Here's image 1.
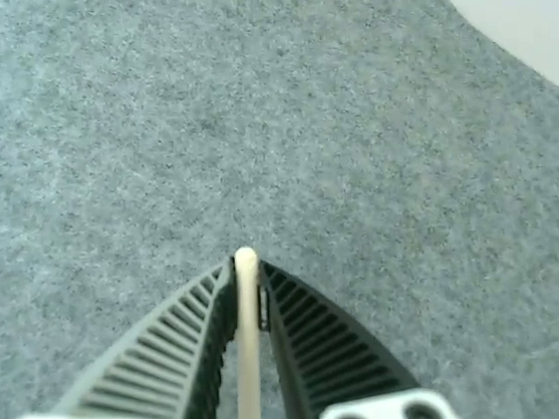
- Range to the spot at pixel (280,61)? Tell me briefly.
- Approximately 255 mm.
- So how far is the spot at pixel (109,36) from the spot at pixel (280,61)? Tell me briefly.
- It's about 89 mm.
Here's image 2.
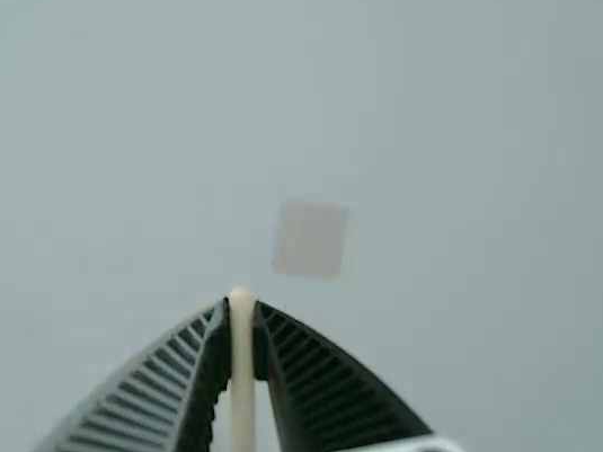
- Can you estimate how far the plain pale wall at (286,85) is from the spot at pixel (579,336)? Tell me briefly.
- The distance is about 332 mm.
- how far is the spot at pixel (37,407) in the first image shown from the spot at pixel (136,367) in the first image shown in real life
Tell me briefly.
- The distance is about 100 mm.
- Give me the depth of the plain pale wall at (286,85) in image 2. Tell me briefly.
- Close to 368 mm.
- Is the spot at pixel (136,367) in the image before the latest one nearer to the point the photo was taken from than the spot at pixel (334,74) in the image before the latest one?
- Yep
